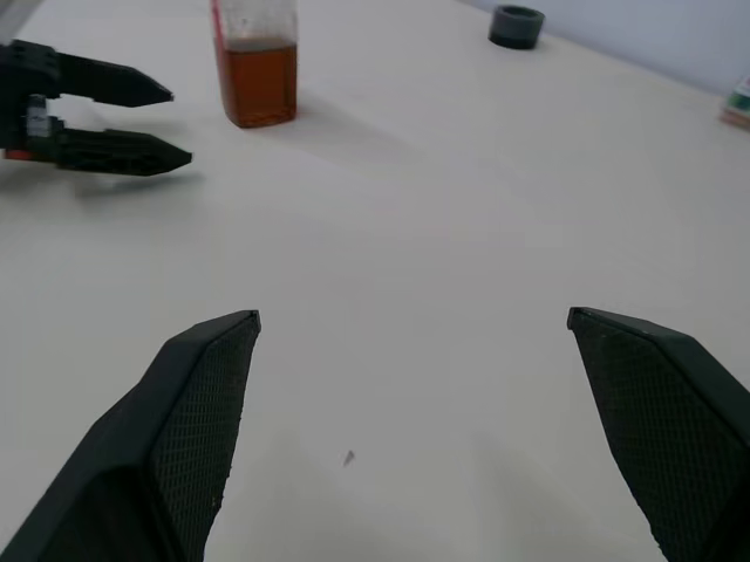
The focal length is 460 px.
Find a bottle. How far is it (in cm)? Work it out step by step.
Pixel: (253, 29)
Edge pixels: (217, 63), (297, 63)
Size in pixels = 297 - 217 = 80 px
True size ≈ 5.9 cm
Distance from the camera = focal length * true size / size in pixels = 460 * 5.9 / 80 = 33.9 cm
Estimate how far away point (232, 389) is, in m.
0.085
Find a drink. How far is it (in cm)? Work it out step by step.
Pixel: (256, 67)
Edge pixels: (257, 39), (257, 125)
Size in pixels = 125 - 39 = 86 px
True size ≈ 6.7 cm
Distance from the camera = focal length * true size / size in pixels = 460 * 6.7 / 86 = 35.8 cm
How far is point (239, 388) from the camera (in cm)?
9.0
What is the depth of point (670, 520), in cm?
6.9
